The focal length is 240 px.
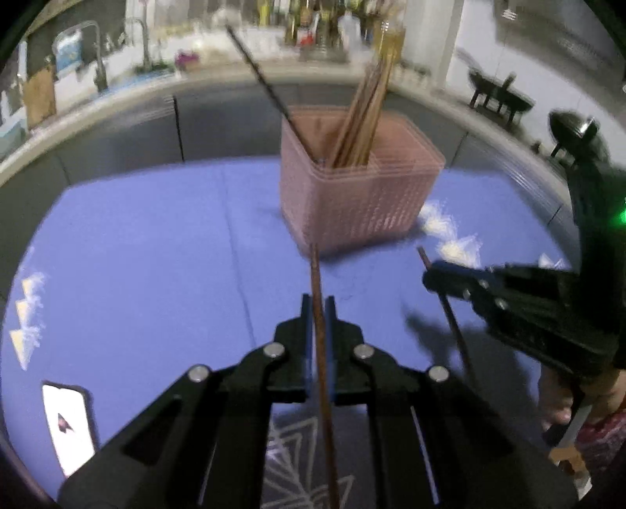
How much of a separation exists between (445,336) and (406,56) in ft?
4.420

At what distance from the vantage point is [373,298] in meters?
0.233

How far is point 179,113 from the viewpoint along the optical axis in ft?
1.615

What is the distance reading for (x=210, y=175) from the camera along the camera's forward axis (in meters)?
0.326

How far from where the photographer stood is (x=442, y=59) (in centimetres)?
83.2

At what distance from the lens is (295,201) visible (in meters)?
0.233

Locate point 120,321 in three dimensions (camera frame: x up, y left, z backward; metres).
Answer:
(-0.070, 0.187, -0.166)

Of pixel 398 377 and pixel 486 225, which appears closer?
pixel 398 377

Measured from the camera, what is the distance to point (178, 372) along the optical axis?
155 millimetres

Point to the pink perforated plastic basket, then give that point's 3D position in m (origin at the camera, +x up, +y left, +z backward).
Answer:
(358,196), at (0.044, -0.036, -0.201)

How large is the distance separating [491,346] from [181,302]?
33.4 cm

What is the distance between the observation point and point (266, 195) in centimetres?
30.9

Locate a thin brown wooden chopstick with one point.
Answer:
[320,337]

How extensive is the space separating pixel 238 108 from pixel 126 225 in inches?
19.71

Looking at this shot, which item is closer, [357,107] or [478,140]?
[357,107]

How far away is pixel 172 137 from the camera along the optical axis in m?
0.525

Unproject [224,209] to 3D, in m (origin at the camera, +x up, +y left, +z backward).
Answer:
(0.048, 0.113, -0.281)

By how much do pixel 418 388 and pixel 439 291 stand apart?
11.5 cm
